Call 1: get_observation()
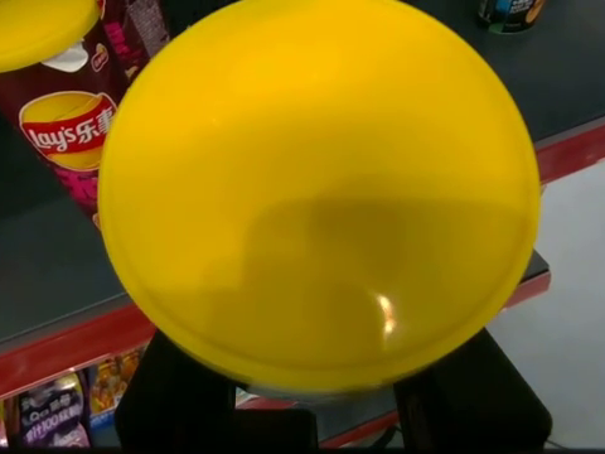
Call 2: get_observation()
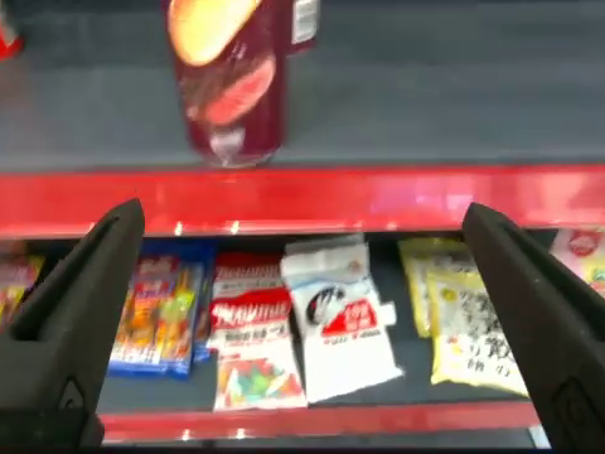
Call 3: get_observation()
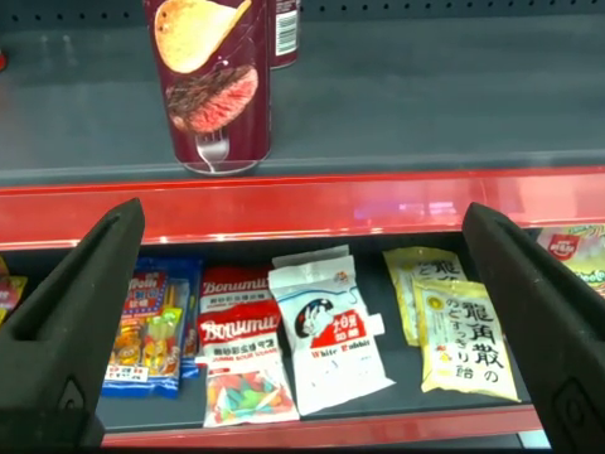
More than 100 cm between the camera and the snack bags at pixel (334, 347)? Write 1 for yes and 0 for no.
0

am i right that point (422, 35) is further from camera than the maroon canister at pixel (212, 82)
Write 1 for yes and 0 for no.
1

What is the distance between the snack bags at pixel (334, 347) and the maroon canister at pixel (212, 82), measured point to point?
about 47.0 cm

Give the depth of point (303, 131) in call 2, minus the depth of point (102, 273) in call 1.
-6.0 cm

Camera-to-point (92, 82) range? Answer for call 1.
about 19.2 cm

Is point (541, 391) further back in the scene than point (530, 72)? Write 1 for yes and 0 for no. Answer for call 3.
0

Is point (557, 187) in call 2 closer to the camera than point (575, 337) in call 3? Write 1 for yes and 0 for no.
0

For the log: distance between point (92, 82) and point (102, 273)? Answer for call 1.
about 20.3 cm

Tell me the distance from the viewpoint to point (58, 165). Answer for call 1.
about 21.9 cm

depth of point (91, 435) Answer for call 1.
about 65.3 cm

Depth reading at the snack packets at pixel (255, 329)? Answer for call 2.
about 60.1 cm

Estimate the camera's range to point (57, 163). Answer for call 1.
about 21.7 cm

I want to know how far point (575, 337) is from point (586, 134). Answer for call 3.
about 28.9 cm

